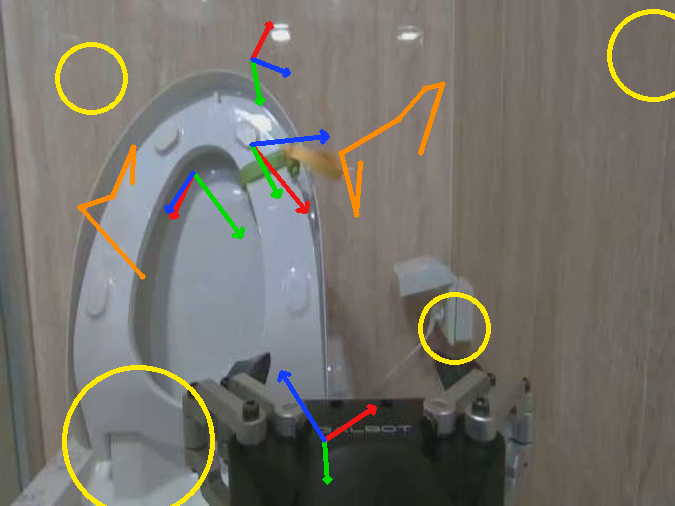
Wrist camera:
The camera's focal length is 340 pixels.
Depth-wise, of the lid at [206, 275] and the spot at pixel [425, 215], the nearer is the lid at [206, 275].
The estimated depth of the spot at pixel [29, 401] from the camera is 33.0 in.
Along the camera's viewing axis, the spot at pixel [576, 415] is 16.9 in out.
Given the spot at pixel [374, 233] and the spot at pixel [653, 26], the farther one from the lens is the spot at pixel [374, 233].
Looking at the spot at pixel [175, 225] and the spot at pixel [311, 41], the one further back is the spot at pixel [311, 41].
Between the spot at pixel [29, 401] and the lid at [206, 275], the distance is 26.3 in.
